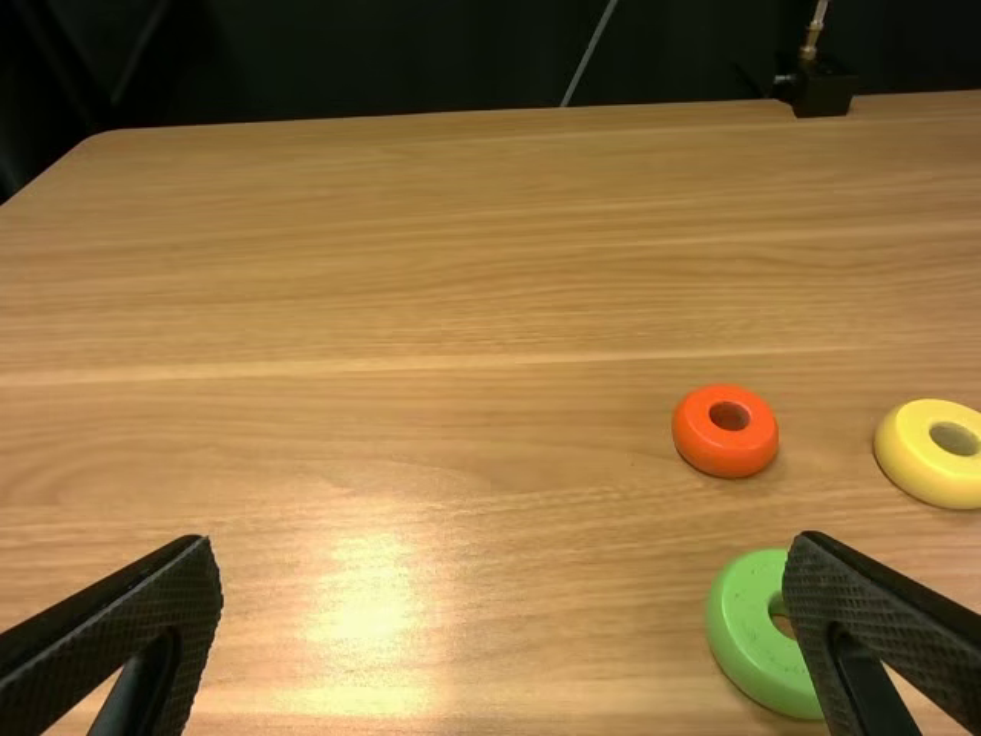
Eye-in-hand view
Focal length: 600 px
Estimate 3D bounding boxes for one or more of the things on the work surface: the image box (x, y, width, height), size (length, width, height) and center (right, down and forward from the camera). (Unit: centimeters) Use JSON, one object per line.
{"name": "red toy ring", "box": [673, 385, 106, 93], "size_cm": [3.9, 3.9, 2.0], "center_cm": [9.8, 3.0, 25.5]}

